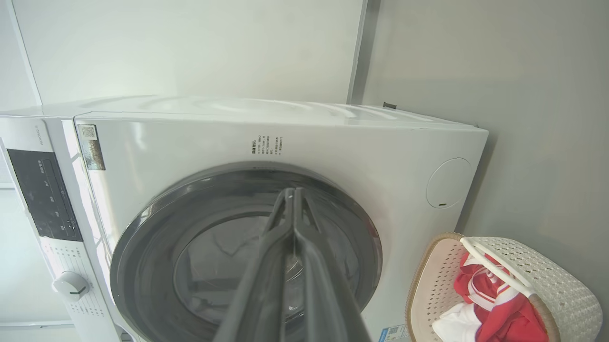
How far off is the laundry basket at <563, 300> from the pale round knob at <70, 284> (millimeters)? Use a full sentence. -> The pale round knob at <70, 284> and the laundry basket at <563, 300> sit about 794 millimeters from each other.
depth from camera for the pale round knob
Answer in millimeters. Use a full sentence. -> The pale round knob has a depth from the camera of 420 millimeters.
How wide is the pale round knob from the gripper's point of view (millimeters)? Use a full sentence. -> The width across the pale round knob works out to 56 millimeters.
